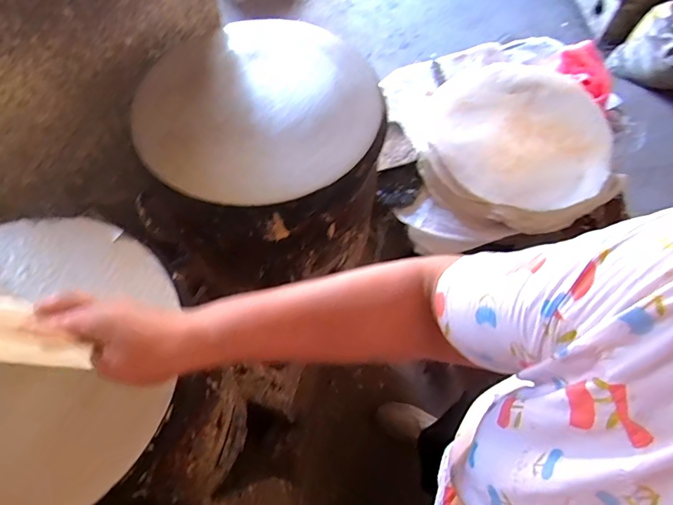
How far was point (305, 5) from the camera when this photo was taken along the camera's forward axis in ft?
7.148

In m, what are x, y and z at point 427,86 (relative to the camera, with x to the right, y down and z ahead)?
(0.214, -0.390, 1.103)

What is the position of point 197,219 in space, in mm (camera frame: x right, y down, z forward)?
(-203, -48, 691)

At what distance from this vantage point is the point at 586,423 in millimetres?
268

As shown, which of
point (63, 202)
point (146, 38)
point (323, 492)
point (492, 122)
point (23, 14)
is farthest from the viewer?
point (323, 492)

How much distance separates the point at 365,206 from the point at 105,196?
2.302ft

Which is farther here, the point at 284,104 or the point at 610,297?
the point at 284,104

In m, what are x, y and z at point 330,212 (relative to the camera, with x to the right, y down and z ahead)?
(-0.009, -0.060, 0.705)

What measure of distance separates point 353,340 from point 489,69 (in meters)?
0.841

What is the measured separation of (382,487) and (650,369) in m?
1.171

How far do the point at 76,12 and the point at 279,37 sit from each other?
0.317 metres

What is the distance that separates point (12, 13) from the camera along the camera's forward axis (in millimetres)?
691

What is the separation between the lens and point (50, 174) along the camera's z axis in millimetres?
1009

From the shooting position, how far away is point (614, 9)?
5.810 feet

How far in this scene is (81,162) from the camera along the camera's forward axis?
1033 mm

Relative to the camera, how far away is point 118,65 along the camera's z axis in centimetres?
85.9

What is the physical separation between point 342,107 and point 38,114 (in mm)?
590

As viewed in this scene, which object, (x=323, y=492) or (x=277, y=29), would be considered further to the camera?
(x=323, y=492)

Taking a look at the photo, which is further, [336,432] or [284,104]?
[336,432]

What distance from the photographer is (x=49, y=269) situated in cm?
57.4

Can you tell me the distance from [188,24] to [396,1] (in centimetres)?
164.3

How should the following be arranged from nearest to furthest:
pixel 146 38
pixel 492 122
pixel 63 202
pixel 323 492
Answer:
pixel 146 38, pixel 492 122, pixel 63 202, pixel 323 492

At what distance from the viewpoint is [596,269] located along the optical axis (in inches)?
10.44
